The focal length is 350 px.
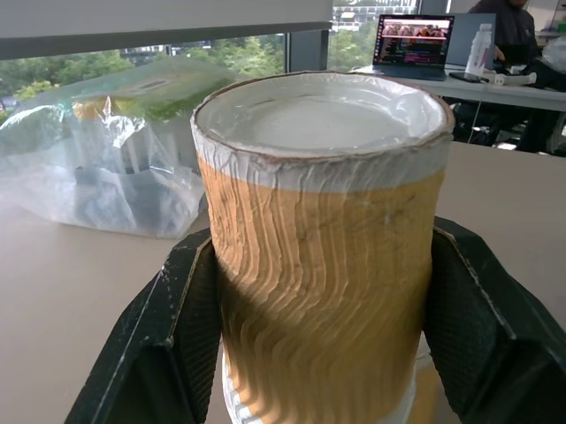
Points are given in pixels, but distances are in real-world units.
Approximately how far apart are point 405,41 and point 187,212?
1.247m

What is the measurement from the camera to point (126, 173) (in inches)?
12.09

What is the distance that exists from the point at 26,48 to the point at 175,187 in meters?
0.414

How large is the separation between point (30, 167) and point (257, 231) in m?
0.348

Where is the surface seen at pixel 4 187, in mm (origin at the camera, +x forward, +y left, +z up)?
(338, 273, 27)

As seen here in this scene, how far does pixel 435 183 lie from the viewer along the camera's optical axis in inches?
2.55

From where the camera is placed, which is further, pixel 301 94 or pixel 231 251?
pixel 301 94

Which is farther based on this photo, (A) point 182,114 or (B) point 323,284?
(A) point 182,114

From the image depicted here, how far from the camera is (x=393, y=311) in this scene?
7.0cm

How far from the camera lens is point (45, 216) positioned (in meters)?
0.358

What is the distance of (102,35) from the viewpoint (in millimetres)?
604

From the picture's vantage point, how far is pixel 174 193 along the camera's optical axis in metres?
0.316

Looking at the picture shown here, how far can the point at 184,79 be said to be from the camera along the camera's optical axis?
1.297 feet

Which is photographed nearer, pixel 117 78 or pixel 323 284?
pixel 323 284

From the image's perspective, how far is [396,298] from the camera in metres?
0.069

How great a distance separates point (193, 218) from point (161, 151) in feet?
0.217

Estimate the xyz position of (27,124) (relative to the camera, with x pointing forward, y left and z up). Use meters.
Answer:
(0.299, 0.222, 0.079)

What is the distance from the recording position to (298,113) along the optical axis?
0.088 meters

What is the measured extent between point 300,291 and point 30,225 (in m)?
0.389

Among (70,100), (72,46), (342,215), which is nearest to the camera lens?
(342,215)

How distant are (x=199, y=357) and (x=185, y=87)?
1.137 ft

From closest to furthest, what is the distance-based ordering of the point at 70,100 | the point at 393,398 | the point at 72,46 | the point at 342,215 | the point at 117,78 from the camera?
the point at 342,215, the point at 393,398, the point at 70,100, the point at 117,78, the point at 72,46

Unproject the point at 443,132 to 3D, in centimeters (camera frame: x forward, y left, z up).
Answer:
(6.2, -2.9, 1.5)
